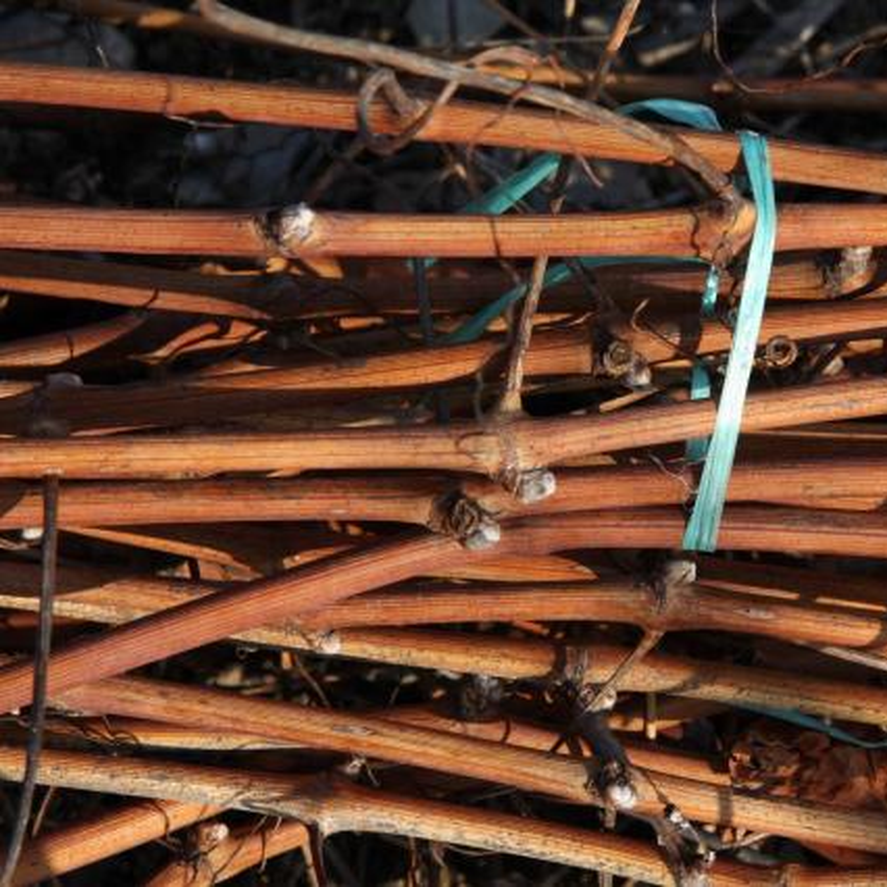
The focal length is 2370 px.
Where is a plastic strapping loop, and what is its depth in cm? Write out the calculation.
Position in the image: (738, 348)
Endpoints: (704, 548), (767, 144)
Size in pixels = sqrt((767 - 704)**2 + (548 - 144)**2) = 409 px
Actual size ~ 9.0 cm
Depth = focal length * actual size / size in pixels = 2370 * 9.0 / 409 = 52.2 cm
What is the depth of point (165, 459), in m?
0.518
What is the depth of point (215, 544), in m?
0.581
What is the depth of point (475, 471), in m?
0.521
